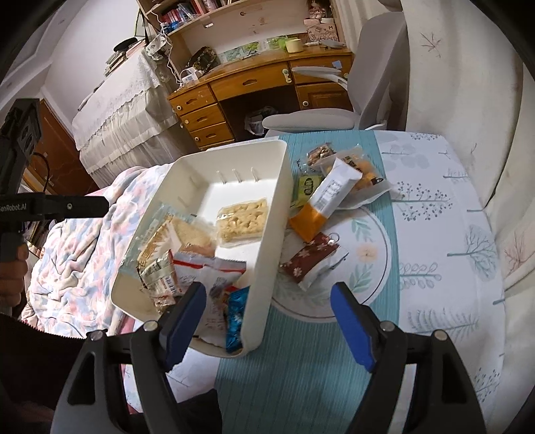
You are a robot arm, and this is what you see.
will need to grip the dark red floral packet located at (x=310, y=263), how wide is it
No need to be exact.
roughly 3 cm

